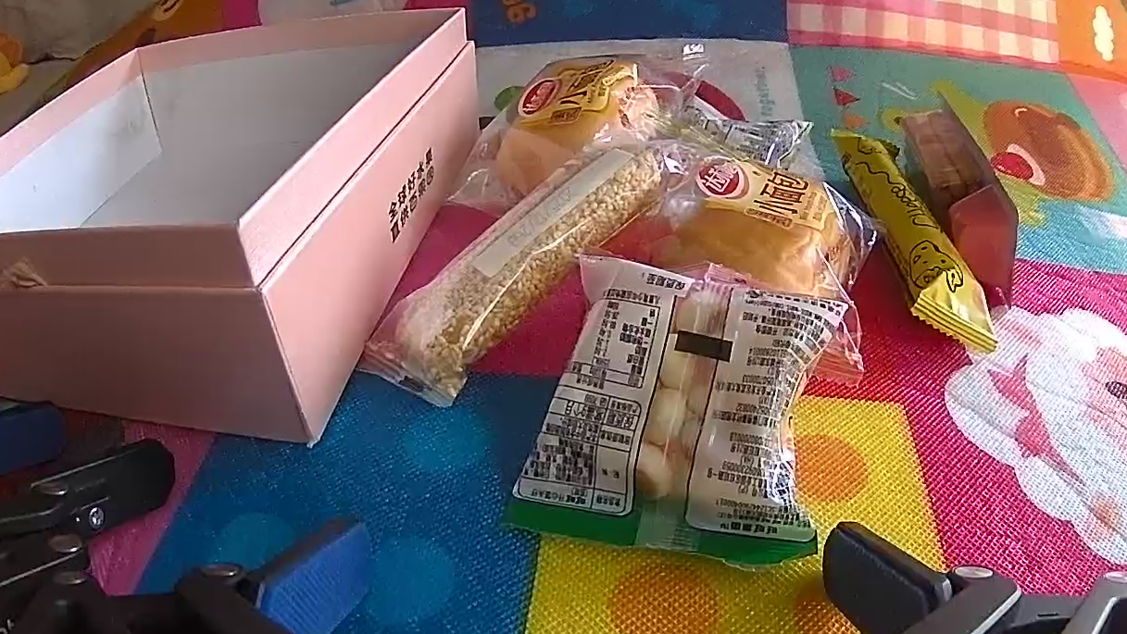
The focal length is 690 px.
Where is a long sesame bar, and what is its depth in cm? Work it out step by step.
Pixel: (523, 260)
Endpoints: (395, 381), (632, 146)
Apparent size = √((632 - 395)² + (381 - 146)²) = 334 px
True size ≈ 9.9 cm
Distance = focal length · true size / apparent size = 690 · 9.9 / 334 = 20.5 cm
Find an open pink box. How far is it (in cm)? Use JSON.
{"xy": [329, 260], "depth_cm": 17.2}
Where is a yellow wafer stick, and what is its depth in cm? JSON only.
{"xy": [912, 242], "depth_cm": 22.6}
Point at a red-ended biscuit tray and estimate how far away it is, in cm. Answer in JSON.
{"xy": [963, 186], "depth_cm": 23.9}
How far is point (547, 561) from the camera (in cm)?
15.2
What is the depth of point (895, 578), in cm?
9.8
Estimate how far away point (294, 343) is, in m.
0.157
